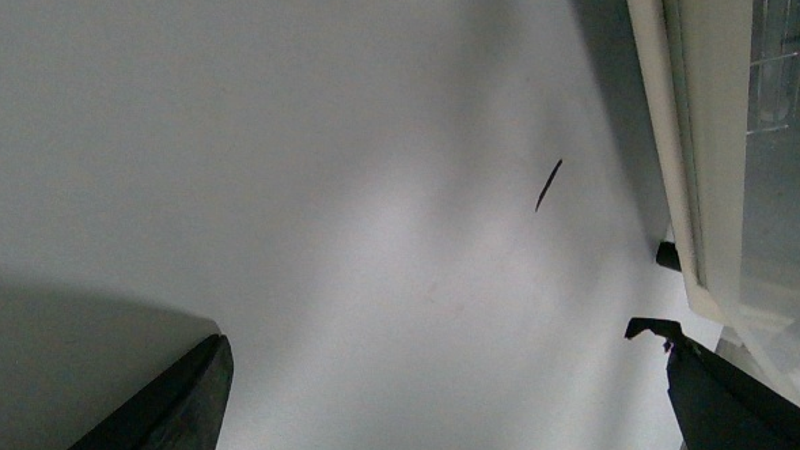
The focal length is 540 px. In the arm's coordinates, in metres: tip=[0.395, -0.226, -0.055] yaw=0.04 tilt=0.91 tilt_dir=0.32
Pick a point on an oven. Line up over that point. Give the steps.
Oven: pixel (736, 68)
Where the gripper would land: (325, 296)
Error right in the picture ≈ 0.104 m
Error up in the picture ≈ 0.050 m
Picture right, in the arm's axes = (cos(yaw), sin(yaw)) = (cos(0.04), sin(0.04)) = (0.999, 0.040)
Picture up, in the arm's axes = (-sin(yaw), cos(yaw)) = (-0.040, 0.999)
Move = error right * picture right + error up * picture up = 0.104 * (0.999, 0.040) + 0.050 * (-0.040, 0.999) = (0.102, 0.054) m
New position = tip + move = (0.395, -0.226) + (0.102, 0.054) = (0.497, -0.172) m
Distance to move = sqrt(0.102^2 + 0.054^2) = 0.115 m
Already lined up (within 0.02 m)? 0.115 >= 0.02, so no
